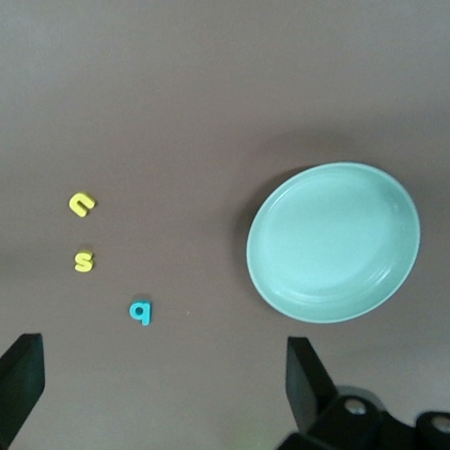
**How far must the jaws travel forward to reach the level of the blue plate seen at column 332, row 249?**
12.8 inches

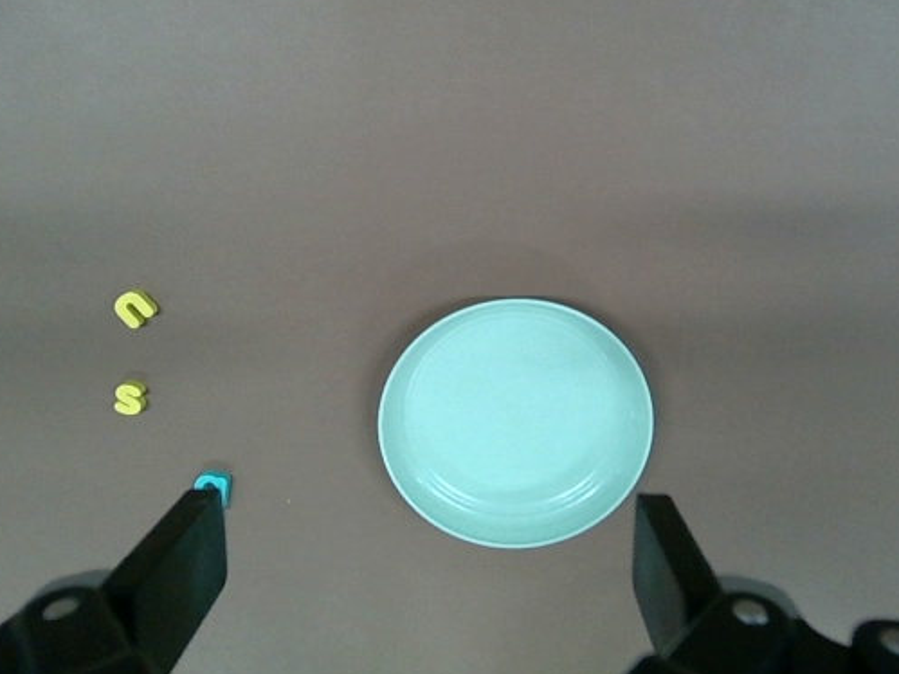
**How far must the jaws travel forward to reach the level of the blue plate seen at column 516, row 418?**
13.8 inches

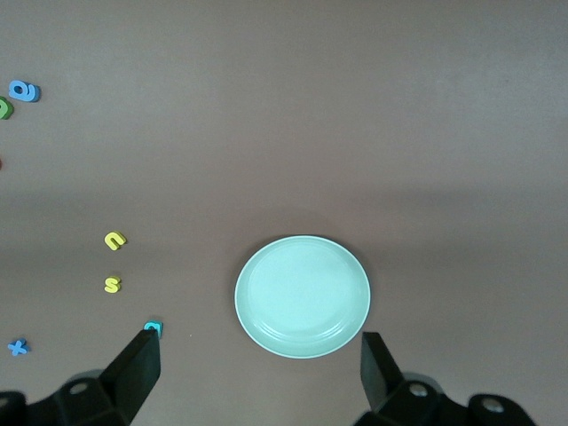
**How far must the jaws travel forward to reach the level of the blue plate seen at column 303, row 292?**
13.7 inches

